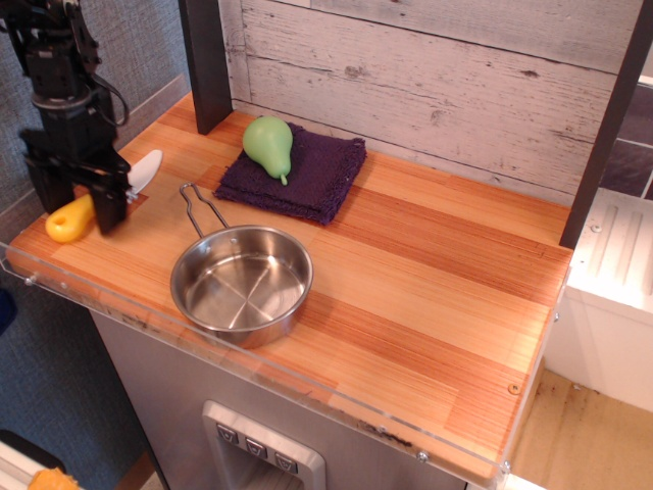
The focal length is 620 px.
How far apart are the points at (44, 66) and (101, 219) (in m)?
0.119
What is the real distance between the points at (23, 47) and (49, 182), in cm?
11.3
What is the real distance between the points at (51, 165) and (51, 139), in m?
0.035
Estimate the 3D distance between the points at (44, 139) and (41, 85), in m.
0.062
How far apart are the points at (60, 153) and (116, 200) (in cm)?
5.2
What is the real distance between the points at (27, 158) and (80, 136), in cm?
6.1
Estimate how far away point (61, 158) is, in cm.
45.8
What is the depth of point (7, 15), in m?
0.393
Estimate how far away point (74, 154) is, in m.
0.454
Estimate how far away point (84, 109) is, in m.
0.445
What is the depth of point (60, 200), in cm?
51.2
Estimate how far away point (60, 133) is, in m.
0.446
